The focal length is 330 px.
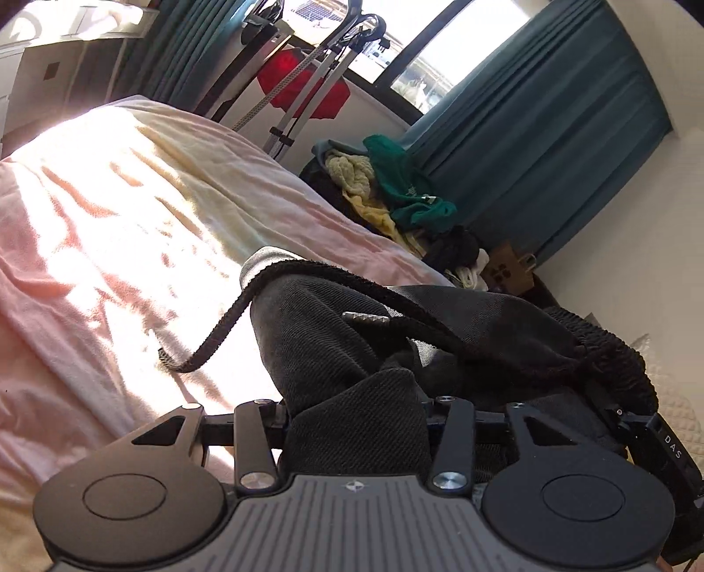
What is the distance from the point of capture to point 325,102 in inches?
44.64

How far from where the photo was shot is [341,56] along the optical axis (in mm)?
912

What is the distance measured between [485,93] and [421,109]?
1.259ft

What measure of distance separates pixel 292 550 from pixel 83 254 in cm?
33.5

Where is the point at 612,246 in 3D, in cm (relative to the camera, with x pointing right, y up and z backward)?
(160.8, 39.7, -159.8)

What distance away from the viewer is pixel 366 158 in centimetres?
144.0

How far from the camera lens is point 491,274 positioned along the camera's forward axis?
1.806 metres

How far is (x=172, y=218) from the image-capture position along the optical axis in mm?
352

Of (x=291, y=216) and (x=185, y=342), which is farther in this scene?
(x=291, y=216)

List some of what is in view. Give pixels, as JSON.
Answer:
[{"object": "dark trousers", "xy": [352, 343]}]

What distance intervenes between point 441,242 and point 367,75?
102.9cm

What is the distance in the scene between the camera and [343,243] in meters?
0.593

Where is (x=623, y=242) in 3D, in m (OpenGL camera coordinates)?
(1.656, 0.419, -1.529)

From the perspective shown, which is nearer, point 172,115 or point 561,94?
point 172,115

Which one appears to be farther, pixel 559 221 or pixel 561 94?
pixel 559 221

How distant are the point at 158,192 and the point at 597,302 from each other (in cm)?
207.6

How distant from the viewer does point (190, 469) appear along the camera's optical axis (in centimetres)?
6.0

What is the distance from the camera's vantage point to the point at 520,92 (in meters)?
1.299
